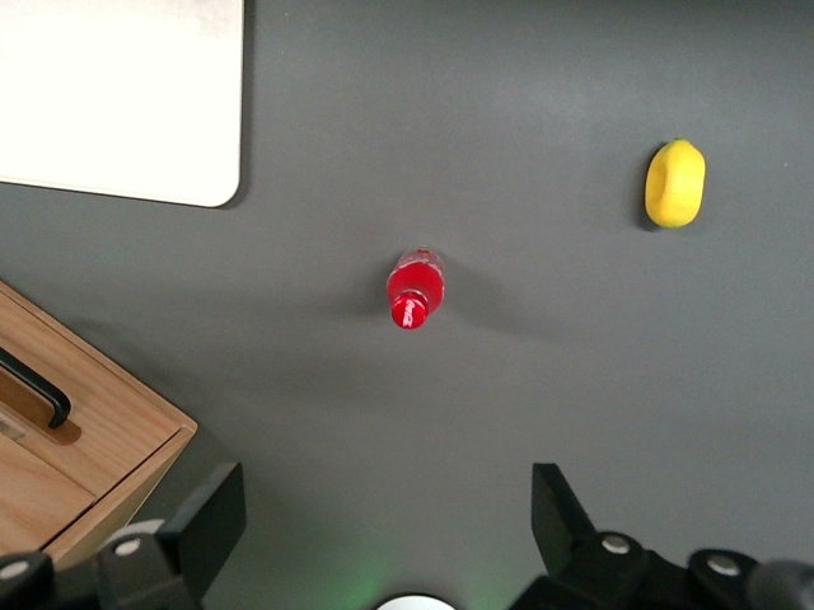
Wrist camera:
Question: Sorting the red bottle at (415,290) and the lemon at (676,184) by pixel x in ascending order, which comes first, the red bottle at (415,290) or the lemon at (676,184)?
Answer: The red bottle

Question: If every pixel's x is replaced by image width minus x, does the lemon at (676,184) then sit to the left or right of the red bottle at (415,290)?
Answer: Left

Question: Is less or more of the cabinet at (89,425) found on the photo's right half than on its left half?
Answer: Less

